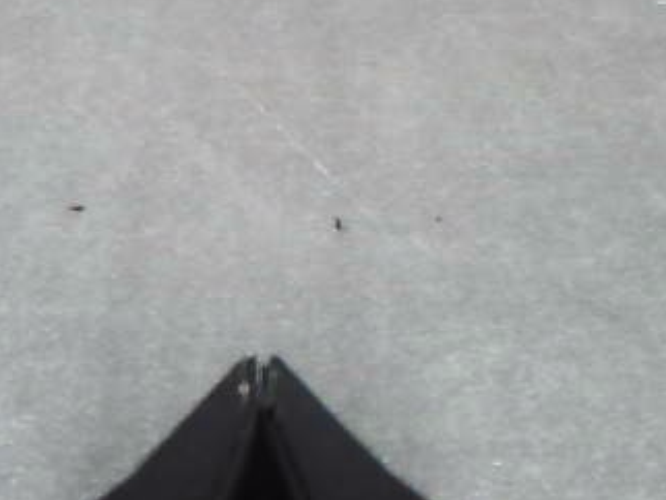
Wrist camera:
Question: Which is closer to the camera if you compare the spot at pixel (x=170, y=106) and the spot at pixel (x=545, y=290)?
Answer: spot at pixel (x=545, y=290)

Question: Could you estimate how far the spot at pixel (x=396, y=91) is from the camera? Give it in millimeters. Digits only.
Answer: 308

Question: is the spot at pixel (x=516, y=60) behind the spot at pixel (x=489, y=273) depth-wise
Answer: yes

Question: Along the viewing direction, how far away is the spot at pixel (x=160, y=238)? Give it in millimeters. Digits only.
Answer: 254

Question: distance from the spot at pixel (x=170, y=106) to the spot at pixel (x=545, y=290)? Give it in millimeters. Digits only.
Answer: 127

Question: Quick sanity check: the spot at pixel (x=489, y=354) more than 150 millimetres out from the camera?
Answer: yes

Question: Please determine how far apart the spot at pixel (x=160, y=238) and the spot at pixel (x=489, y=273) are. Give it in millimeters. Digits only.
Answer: 90

